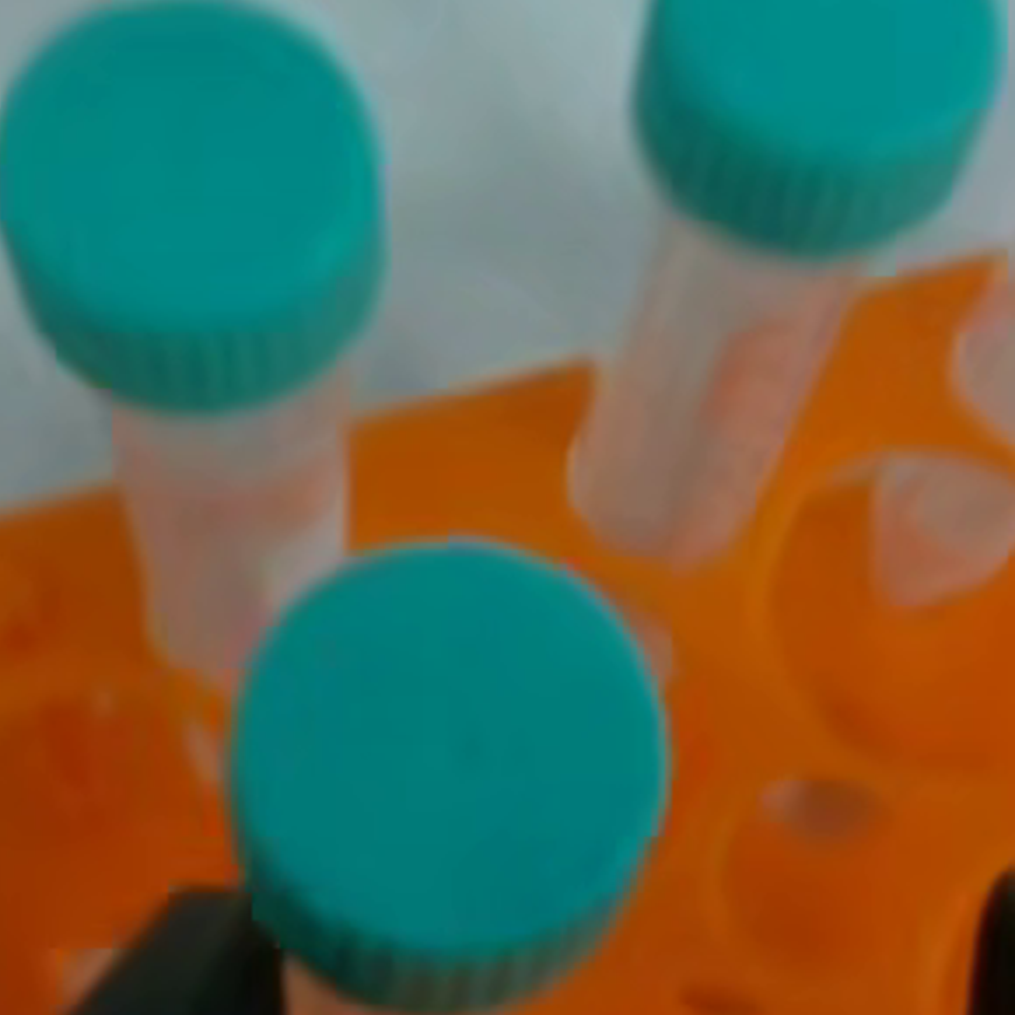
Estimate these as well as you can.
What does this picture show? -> It shows a close-up of three translucent tubes with ridged teal caps at an orange rack with round holes, with dark gripper tips at the lower edges.
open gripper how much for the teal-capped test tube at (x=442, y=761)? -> 18 millimeters
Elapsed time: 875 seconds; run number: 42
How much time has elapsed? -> 875 seconds have elapsed.
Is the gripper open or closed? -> The gripper looks open, with its dark tips set apart at the lower left and lower right.
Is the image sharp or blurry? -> The image is blurry, with soft edges and little fine detail.
